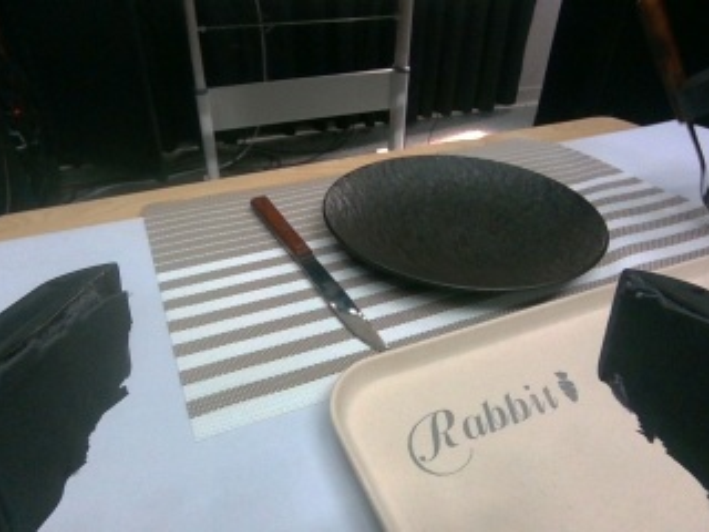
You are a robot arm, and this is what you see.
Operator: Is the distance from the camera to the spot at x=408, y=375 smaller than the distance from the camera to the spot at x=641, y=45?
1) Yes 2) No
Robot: 1
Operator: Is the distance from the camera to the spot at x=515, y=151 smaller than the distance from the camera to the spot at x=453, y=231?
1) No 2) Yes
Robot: 1
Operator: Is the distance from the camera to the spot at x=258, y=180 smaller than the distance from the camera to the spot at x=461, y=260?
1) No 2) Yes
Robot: 1
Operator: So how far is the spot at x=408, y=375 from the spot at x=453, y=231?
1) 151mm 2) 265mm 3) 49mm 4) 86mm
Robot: 1
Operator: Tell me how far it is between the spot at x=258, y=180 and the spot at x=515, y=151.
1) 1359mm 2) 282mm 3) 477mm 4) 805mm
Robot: 2
